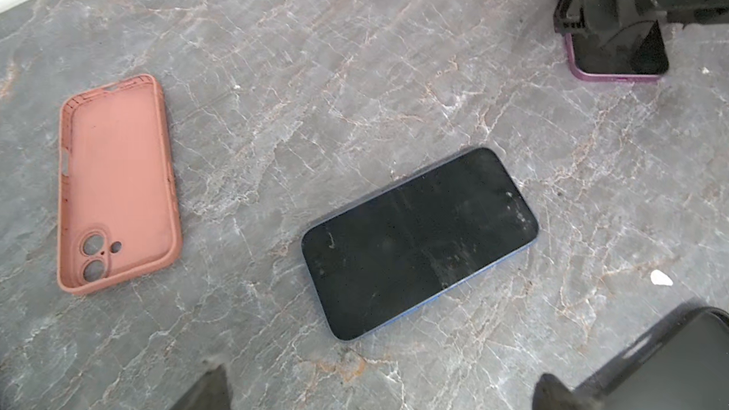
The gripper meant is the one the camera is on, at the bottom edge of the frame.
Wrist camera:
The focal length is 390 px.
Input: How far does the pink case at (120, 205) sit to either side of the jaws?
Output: Just about 18.1 centimeters to the left.
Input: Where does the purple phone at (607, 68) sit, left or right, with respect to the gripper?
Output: Going by the photo, right.
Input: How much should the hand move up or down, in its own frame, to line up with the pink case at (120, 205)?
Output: The gripper's vertical error to the pink case at (120, 205), expressed in its own frame, is 5.6 centimeters down.
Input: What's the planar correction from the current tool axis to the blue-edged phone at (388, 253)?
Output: It's 0.8 centimeters to the right and 6.7 centimeters down.
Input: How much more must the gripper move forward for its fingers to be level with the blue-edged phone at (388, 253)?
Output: The blue-edged phone at (388, 253) is 13.5 centimeters ahead.
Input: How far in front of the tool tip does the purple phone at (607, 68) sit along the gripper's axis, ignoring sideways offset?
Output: Something like 23.2 centimeters.
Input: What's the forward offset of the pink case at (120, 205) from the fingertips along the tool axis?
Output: That'd be 17.3 centimeters.
